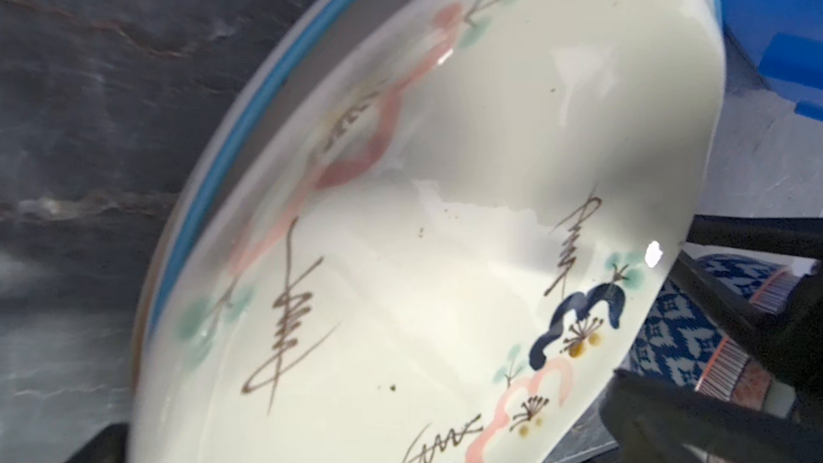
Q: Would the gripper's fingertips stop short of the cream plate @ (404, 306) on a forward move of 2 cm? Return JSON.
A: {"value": true}
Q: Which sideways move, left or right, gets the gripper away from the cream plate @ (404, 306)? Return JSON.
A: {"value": "left"}
